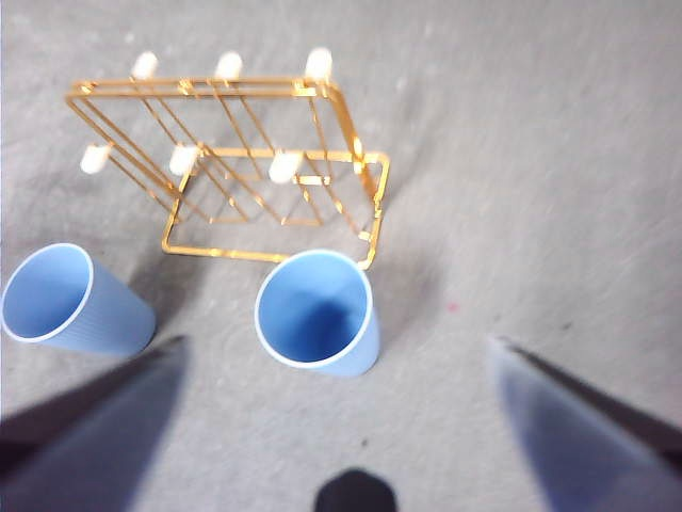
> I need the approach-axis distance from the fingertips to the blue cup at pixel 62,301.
About 27.1 cm.
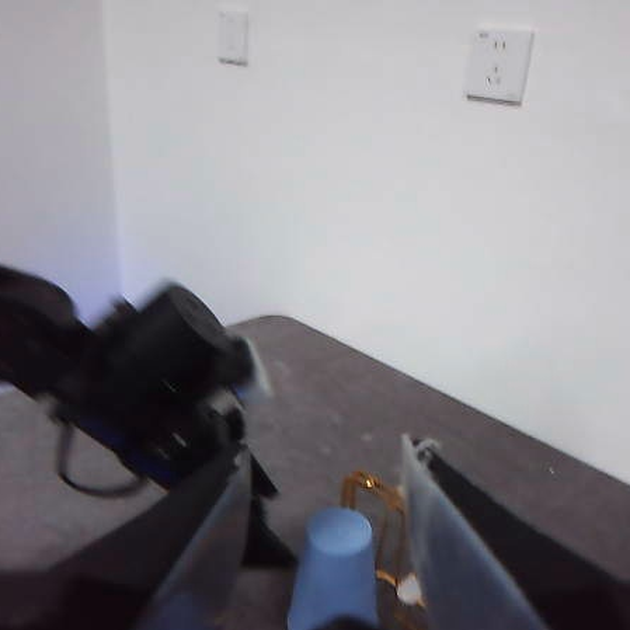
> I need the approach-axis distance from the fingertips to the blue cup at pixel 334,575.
About 29.5 cm.
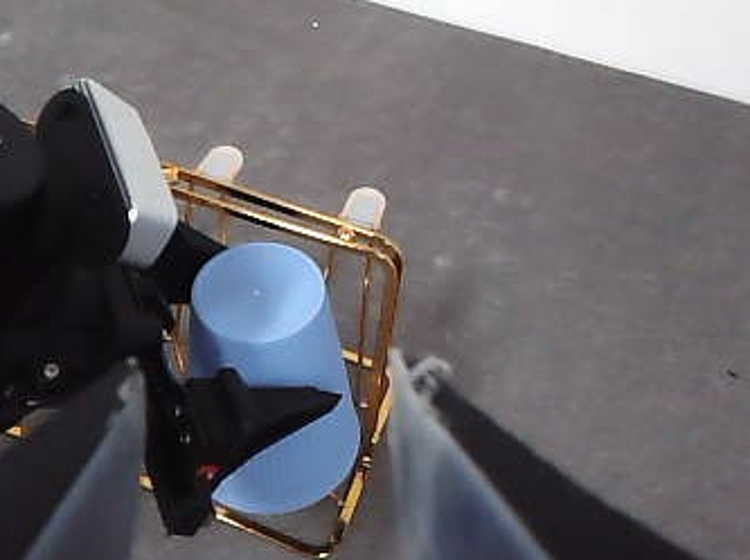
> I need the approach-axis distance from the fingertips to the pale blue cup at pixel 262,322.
About 16.4 cm.
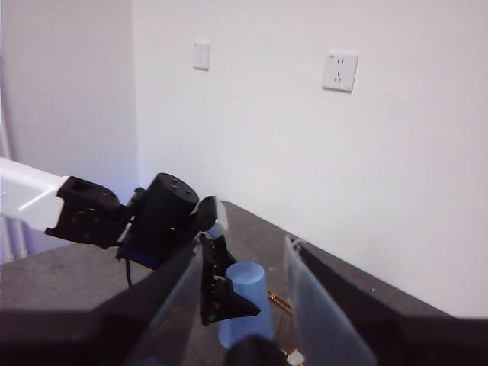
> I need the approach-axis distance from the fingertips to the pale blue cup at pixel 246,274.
About 21.4 cm.
